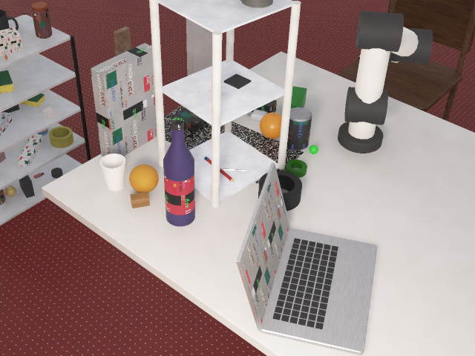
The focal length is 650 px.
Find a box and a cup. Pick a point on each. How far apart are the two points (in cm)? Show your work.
Box: pixel (125, 101), depth ~ 180.4 cm
Cup: pixel (113, 170), depth ~ 172.5 cm
Offset in the image plane ~ 19.4 cm
Depth offset = 180.4 - 172.5 = 7.9 cm
Total distance = sqrt(offset in the image plane**2 + depth offset**2) = sqrt(19.4**2 + 7.9**2) = 20.9 cm
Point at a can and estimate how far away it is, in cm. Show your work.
Pixel: (299, 128)
Opposite edges: (297, 150), (301, 107)
Size in pixels = sqrt((301 - 297)**2 + (150 - 107)**2) = 43 px
Actual size ~ 12.7 cm
Distance = focal length * actual size / size in pixels = 650 * 12.7 / 43 = 192.0 cm
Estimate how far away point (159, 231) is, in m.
1.664
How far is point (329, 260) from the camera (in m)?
1.583
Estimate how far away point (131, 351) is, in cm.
229.9
